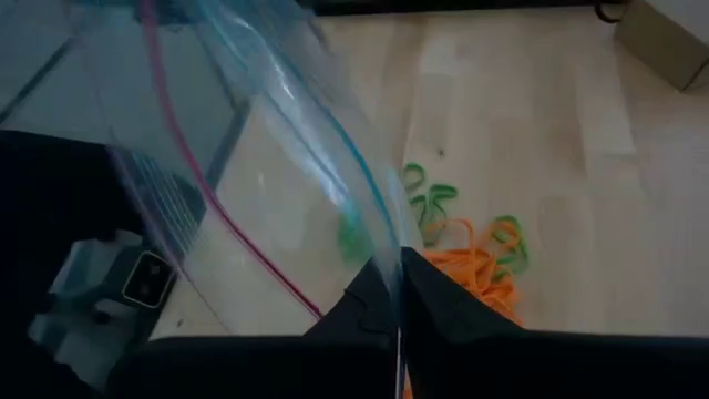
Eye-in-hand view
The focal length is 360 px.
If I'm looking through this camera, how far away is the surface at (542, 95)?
0.387 meters
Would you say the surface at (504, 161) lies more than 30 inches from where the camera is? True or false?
false
